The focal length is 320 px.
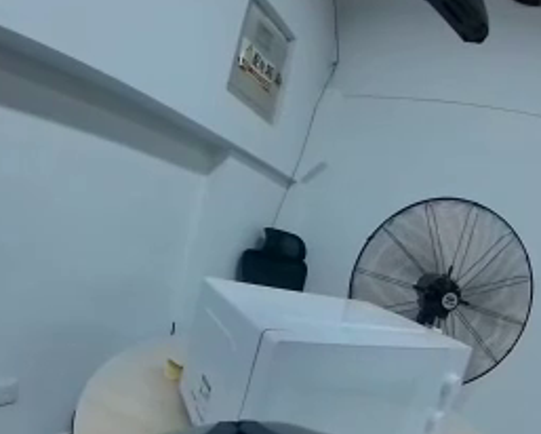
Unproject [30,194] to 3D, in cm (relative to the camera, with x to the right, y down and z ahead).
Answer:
(-73.6, -9.2, 83.0)

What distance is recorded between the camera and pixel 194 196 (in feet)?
4.855

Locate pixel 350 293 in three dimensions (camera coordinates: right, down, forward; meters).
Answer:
(0.330, 0.306, 1.258)

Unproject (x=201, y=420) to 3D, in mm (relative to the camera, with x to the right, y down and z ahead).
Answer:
(-106, 323, 431)

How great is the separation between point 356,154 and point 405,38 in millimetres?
850

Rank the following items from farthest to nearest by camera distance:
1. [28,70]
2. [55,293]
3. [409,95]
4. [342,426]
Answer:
[409,95] → [55,293] → [28,70] → [342,426]

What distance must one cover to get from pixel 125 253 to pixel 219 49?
3.028 feet

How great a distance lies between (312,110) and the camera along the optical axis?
2069 millimetres

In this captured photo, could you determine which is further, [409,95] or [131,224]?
[409,95]

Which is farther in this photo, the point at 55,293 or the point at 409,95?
the point at 409,95

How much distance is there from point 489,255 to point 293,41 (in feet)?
4.855

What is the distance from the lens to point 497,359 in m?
1.078

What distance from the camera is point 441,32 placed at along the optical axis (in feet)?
6.011

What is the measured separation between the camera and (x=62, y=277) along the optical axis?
3.116 ft

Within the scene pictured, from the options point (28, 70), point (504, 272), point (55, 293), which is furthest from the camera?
point (504, 272)

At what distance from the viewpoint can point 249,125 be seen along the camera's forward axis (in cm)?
152.3

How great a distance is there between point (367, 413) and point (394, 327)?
181 mm

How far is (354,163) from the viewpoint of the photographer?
198.0cm

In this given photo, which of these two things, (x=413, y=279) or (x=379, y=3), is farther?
(x=379, y=3)

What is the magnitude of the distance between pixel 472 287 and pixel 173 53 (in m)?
1.443

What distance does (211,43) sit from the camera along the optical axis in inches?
47.68

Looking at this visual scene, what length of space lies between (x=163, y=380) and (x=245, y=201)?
1.168 m

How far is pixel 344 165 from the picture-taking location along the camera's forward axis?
2008mm
